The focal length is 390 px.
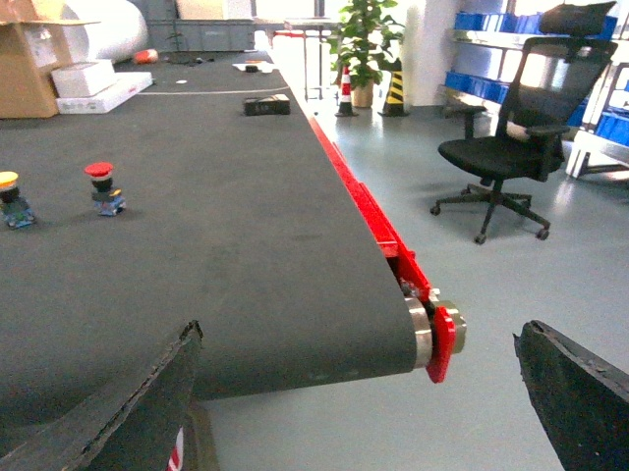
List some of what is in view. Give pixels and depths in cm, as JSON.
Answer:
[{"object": "dark belt", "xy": [226, 255], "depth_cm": 54.4}]

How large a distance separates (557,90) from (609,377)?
95.71 inches

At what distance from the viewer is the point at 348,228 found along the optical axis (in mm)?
616

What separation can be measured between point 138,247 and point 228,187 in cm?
23.9

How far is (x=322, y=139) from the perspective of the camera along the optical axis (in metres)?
1.009

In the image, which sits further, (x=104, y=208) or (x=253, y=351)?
(x=104, y=208)

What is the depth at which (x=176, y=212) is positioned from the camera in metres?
0.656

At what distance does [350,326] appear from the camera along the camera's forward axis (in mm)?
440

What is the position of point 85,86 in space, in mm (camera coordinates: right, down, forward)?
(-724, -485, 1209)

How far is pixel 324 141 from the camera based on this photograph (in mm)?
992

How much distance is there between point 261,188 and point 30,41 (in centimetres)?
91.7

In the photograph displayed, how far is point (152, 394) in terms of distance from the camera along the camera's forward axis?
0.249ft

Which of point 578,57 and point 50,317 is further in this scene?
point 578,57

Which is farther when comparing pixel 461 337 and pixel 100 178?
pixel 100 178

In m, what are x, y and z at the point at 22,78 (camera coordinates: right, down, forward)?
(-0.848, -0.473, 1.120)

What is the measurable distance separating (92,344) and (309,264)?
263 mm

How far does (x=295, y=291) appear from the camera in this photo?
1.570ft

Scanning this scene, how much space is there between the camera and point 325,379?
1.443ft
